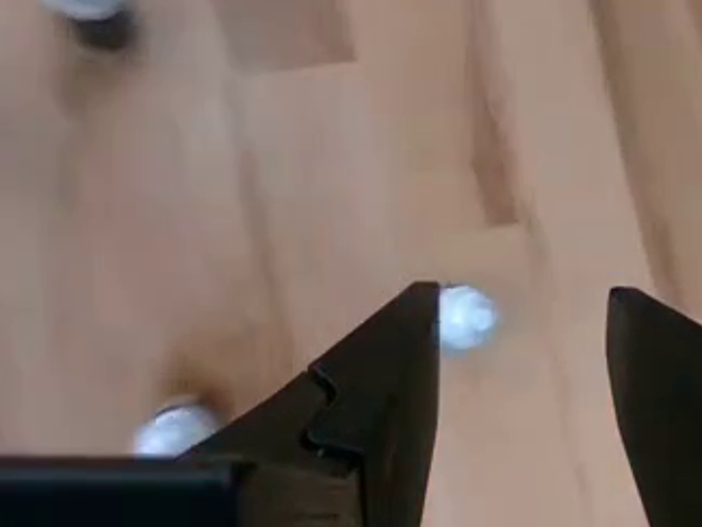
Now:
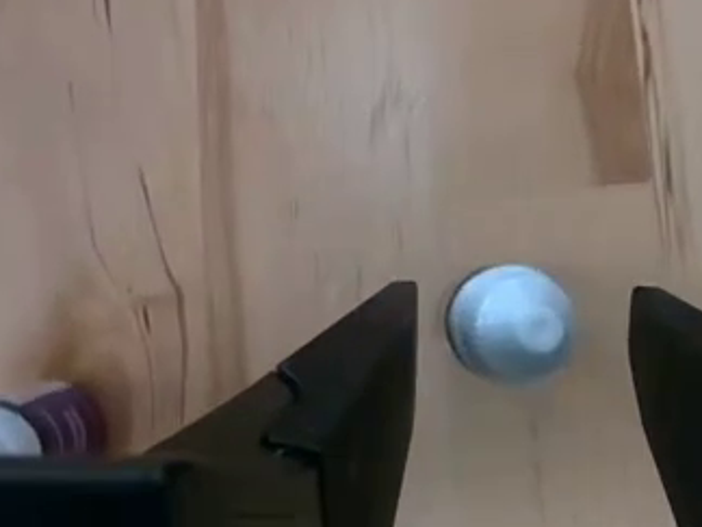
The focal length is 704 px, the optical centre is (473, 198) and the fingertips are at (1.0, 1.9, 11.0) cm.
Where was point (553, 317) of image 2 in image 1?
[482, 315]
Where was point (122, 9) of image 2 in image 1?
[185, 157]
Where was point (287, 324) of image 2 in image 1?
[320, 340]
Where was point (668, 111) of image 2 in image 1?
[524, 178]
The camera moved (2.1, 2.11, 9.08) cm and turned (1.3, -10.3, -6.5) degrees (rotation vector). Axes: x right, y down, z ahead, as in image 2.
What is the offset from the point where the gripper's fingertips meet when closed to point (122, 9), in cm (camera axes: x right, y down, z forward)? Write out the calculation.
In image 1: (185, 157)
Lens distortion: small
With the camera's turn undone = (185, 157) rotated by (-1.3, 10.3, 6.5) degrees = (329, 151)
Parallax in x = 329 − 122 = 207 px
Pixels from centre = 329 − 473 = -144 px
Depth = (focal length × move right − pixels from centre × move ahead) / parallax = (704 × 2.1 − (-144) × 9.08) / 207 = (1478.4 − (-1307.52)) / 207 = 2785.92 / 207 = 13.5 cm
Right of the camera = (x − centre x) × depth / focal length = (122 − 473) × 13.5 / 704 = -6.7 cm
Down from the camera = (y − centre y) × depth / focal length = (9 − 198) × 13.5 / 704 = -3.6 cm
Offset = (right, down, depth) − fingertips = (-6.7, -3.6, 13.5) − (1.0, 1.9, 11.0) = (-7.7, -5.5, 2.5) cm
Between the fingers? no
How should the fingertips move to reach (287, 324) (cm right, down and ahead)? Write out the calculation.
In image 1: (320, 340)
Lens distortion: small
With the camera's turn undone = (320, 340) rotated by (-1.3, 10.3, 6.5) degrees = (433, 342)
Parallax in x = 433 − 287 = 146 px
Pixels from centre = 433 − 473 = -40 px
Depth = (focal length × move right − pixels from centre × move ahead) / parallax = (704 × 2.1 − (-40) × 9.08) / 146 = (1478.4 − (-363.2)) / 146 = 1841.6 / 146 = 12.6 cm
Right of the camera = (x − centre x) × depth / focal length = (287 − 473) × 12.6 / 704 = -3.3 cm
Down from the camera = (y − centre y) × depth / focal length = (324 − 198) × 12.6 / 704 = 2.3 cm
Offset = (right, down, depth) − fingertips = (-3.3, 2.3, 12.6) − (1.0, 1.9, 11.0) = (-4.3, 0.4, 1.6) cm
Between the fingers? maybe
